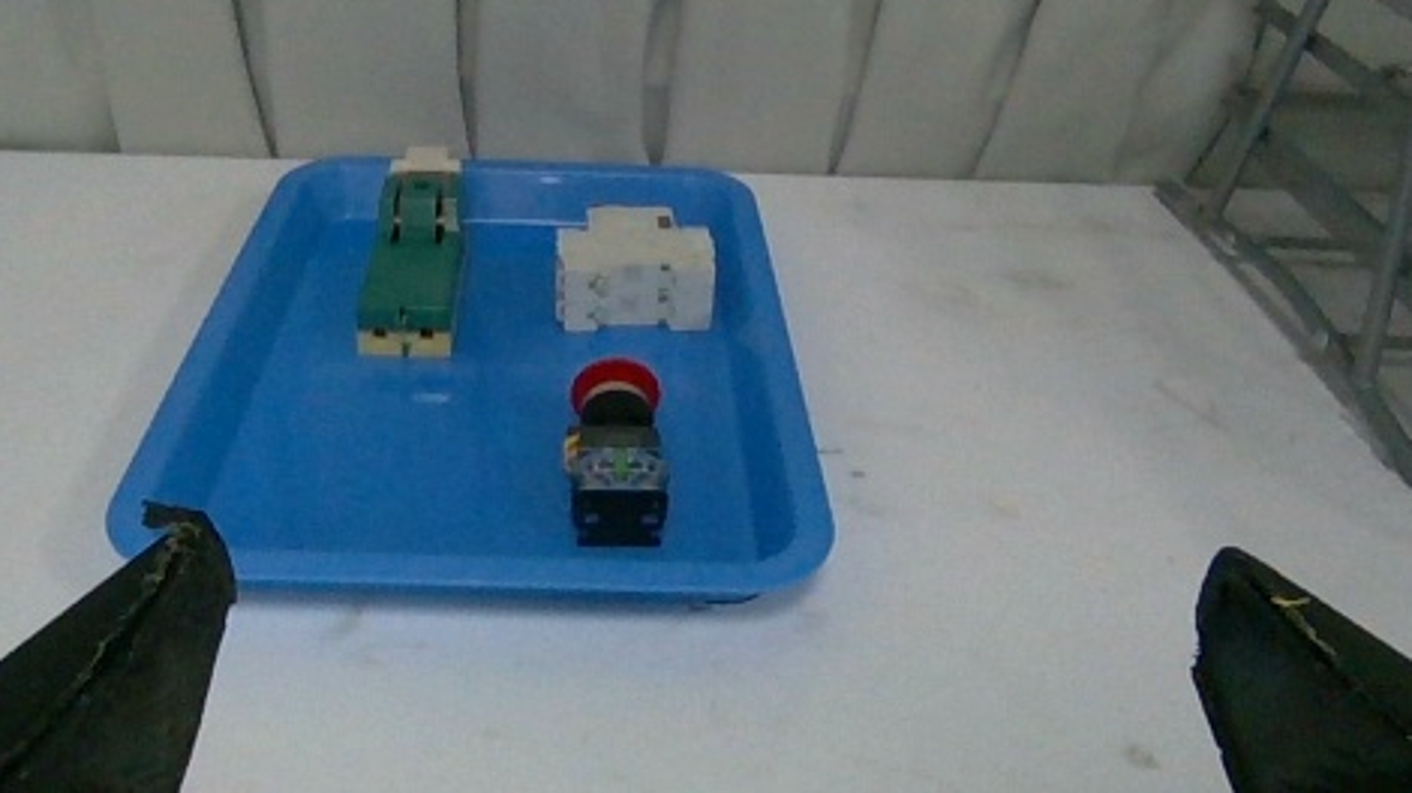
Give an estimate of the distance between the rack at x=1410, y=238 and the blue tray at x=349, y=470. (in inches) 19.9 in or so.
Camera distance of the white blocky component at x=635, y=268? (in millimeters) Estimated at 564 mm.
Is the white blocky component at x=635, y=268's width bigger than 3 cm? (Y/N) Y.
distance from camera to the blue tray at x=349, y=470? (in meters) About 0.489 m.
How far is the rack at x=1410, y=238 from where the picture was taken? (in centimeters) Depth: 56.7 cm.
